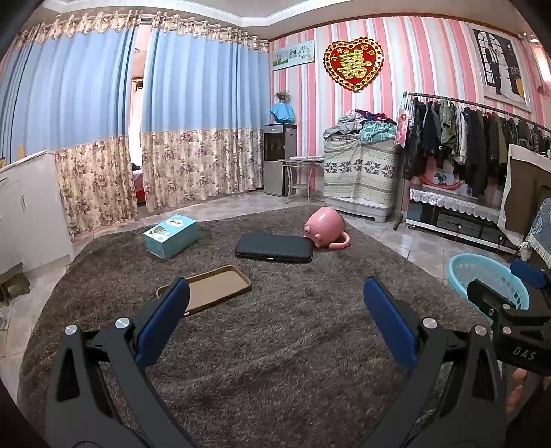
### Suppose the image is mirrored across its horizontal midline. Is the light blue cardboard box near (175, 234) then left or right of centre?
A) left
B) right
A

### Suppose a fan blew on the light blue cardboard box near (175, 234) from the side that faces the centre of the picture. Which way would it get pushed, right or left?
A) right
B) left
B

